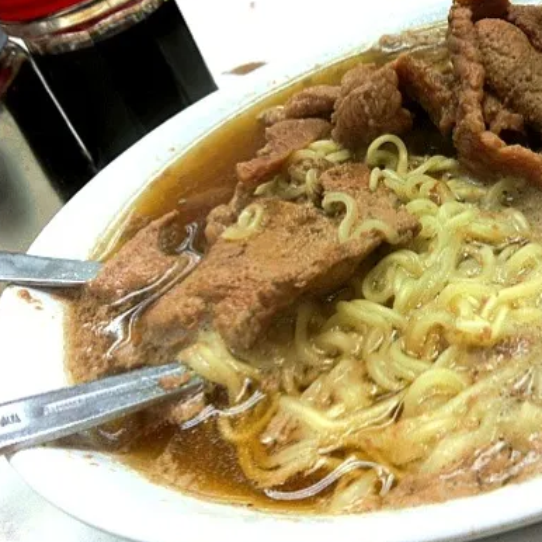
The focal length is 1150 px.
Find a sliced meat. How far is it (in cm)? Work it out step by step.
Location: (267, 271)
Opposite edges: (135, 347), (399, 209)
Apparent size = sqrt((399 - 135)^2 + (347 - 209)^2) = 298 px
Real size: about 6.6 cm
Distance = focal length * real size / apparent size = 1150 * 6.6 / 298 = 25.5 cm
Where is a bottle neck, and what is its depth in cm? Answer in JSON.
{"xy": [97, 14], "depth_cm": 31.8}
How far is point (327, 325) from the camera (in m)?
0.260
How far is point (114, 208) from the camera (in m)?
0.308
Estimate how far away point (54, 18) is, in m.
0.309
